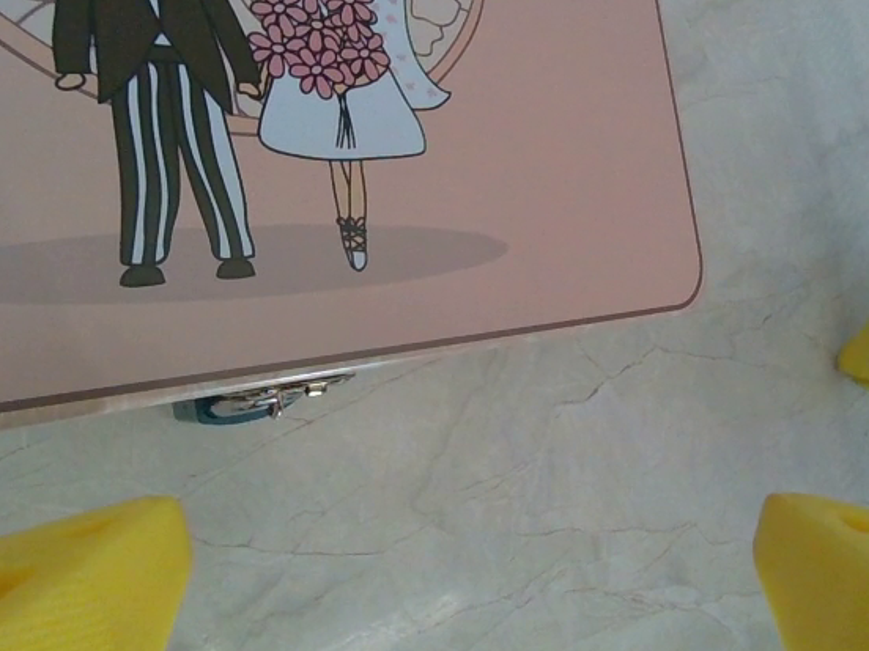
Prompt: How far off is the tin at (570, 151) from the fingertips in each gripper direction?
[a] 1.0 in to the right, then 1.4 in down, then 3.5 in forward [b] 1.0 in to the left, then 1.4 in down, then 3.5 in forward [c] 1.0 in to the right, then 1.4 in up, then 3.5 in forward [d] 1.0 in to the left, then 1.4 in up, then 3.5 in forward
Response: c

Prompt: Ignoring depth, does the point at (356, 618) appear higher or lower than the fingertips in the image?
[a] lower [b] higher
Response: a

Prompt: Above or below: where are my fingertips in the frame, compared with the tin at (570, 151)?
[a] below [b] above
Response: a

